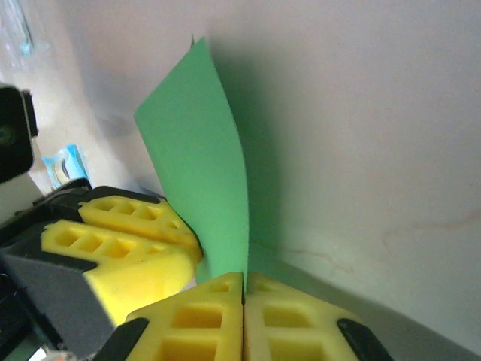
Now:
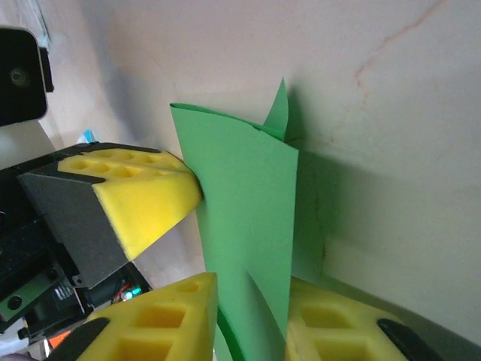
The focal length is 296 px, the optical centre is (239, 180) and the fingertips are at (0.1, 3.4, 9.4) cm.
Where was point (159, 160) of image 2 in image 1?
[160, 214]
